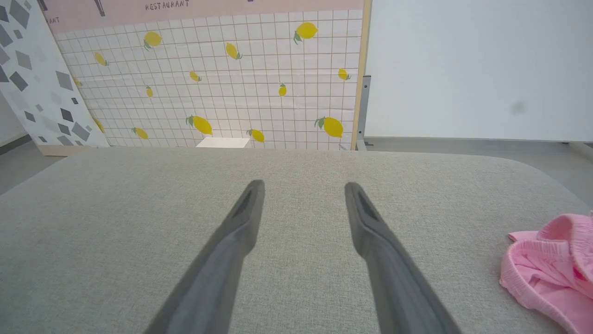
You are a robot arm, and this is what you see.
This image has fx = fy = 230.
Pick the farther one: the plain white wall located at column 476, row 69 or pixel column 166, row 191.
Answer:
plain white wall located at column 476, row 69
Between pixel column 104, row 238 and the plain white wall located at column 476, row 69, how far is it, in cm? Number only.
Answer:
119.2
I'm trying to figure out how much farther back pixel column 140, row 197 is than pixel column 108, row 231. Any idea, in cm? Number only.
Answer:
5.5
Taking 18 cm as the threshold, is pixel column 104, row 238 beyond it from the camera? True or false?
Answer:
True
